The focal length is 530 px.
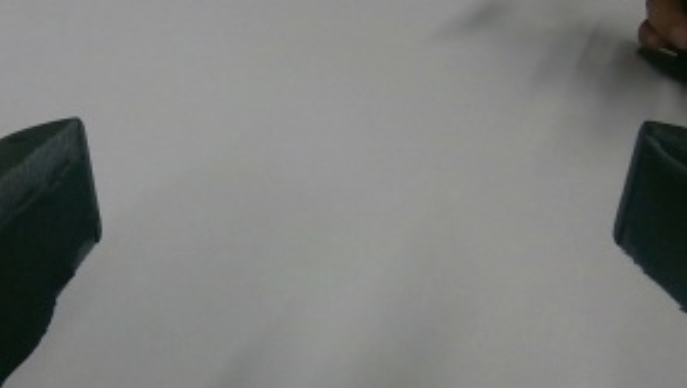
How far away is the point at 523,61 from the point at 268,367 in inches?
9.45

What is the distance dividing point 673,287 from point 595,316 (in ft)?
0.364

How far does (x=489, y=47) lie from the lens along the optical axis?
0.308 meters

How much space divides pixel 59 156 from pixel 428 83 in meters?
0.211

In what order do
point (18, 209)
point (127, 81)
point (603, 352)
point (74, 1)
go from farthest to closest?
point (74, 1) > point (127, 81) > point (603, 352) > point (18, 209)

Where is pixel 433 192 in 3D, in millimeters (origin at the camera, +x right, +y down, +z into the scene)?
(34, -1, 204)

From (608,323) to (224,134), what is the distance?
14.8 cm

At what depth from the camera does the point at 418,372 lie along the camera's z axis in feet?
0.484

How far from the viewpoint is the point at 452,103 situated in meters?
0.256

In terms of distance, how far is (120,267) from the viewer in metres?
0.146

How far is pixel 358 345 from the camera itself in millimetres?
149

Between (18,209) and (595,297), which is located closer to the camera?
(18,209)

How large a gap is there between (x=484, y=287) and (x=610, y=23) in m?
0.292

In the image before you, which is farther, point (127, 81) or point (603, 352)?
point (127, 81)

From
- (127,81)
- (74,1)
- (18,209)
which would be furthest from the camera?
(74,1)

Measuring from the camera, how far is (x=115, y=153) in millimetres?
177

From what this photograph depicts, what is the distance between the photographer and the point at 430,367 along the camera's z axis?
0.492 ft

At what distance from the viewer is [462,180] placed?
21.5cm

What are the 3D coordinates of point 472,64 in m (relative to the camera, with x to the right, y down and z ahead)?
(0.070, -0.072, 0.289)

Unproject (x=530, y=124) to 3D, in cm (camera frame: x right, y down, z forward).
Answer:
(9.0, -3.4, 25.8)

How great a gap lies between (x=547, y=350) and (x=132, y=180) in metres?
0.141

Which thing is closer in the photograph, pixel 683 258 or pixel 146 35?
pixel 683 258

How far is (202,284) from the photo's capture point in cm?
14.9
